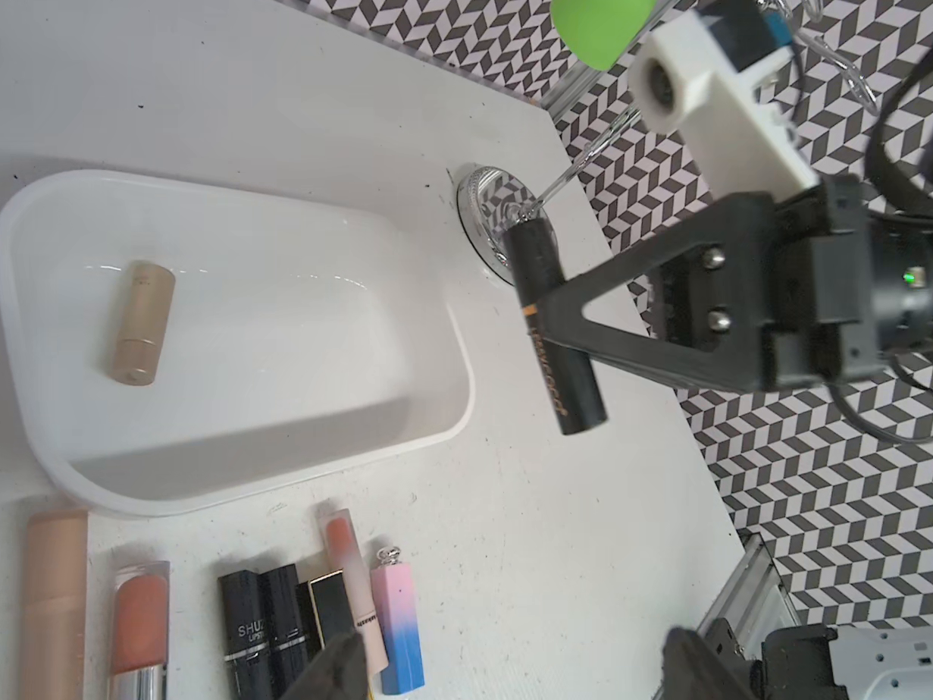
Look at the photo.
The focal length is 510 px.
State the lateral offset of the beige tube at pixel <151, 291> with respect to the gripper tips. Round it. Left 20 centimetres.
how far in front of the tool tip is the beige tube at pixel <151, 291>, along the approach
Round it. 22 centimetres.
